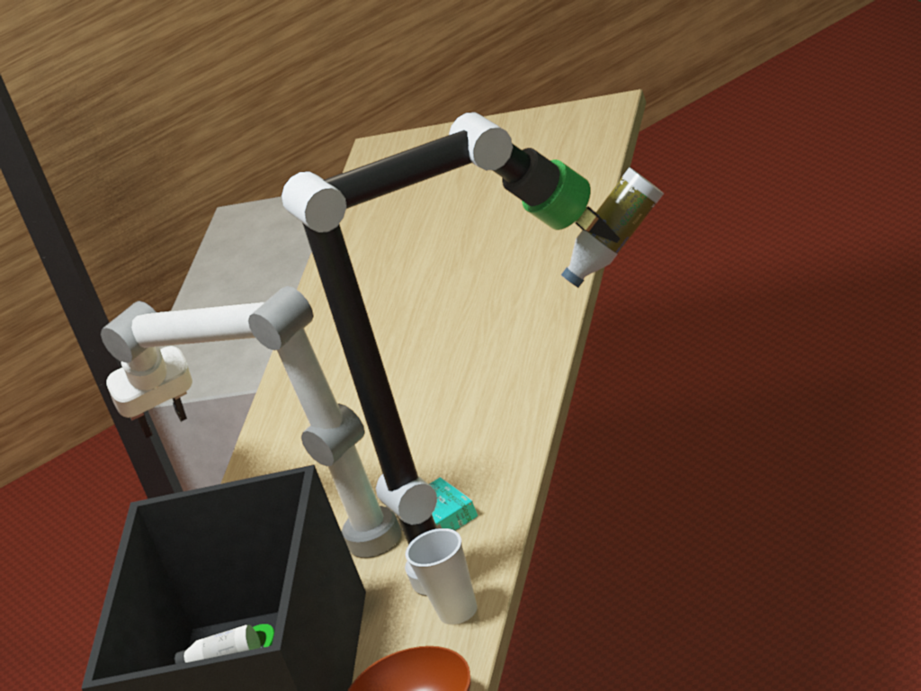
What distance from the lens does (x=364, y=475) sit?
414.5 centimetres

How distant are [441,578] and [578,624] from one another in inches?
58.49

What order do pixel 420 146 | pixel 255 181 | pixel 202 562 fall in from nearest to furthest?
pixel 420 146
pixel 202 562
pixel 255 181

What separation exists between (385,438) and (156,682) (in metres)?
0.454

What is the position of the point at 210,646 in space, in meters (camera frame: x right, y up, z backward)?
(-0.317, -0.381, -3.862)

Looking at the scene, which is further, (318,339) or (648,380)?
(648,380)

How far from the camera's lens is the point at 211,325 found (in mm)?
4075

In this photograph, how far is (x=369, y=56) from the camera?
6.409 metres

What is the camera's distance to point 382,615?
13.342 ft

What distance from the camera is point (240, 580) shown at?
411.3 cm

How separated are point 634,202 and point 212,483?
1.737m

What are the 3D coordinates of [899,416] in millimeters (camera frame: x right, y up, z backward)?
(811, -130, -5629)

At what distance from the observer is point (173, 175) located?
6.295 metres

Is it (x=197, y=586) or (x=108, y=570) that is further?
(x=108, y=570)

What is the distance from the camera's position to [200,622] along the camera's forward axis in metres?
4.159

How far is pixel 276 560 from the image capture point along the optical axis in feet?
13.418

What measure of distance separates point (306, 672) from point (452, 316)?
38.86 inches
